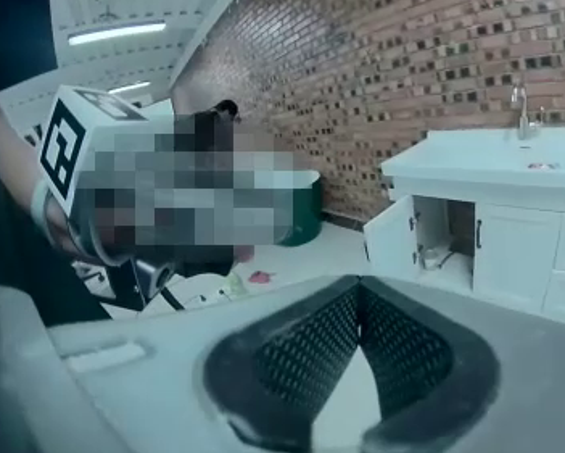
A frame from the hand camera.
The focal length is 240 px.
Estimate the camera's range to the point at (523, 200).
about 19.8 in

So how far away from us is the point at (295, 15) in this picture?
about 54.5 in

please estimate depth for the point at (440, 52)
about 30.3 in

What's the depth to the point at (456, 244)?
about 44.7 in

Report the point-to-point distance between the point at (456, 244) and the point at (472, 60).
about 38.5 in

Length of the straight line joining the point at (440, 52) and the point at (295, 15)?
about 46.6 in

